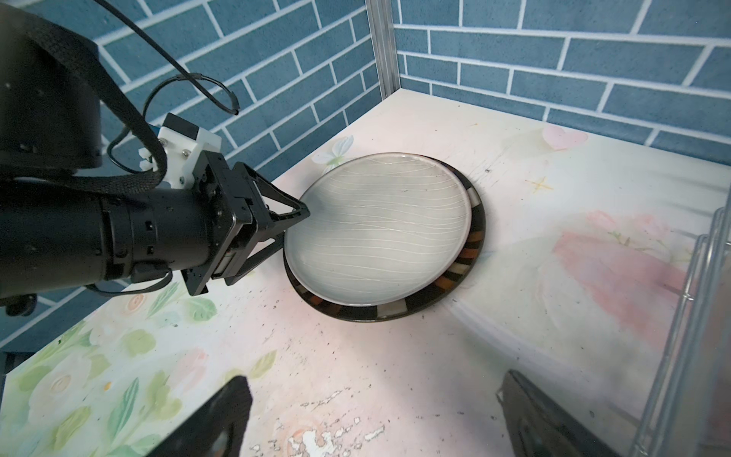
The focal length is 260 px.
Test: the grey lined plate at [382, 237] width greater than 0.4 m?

No.

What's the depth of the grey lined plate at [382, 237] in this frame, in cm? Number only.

27.7

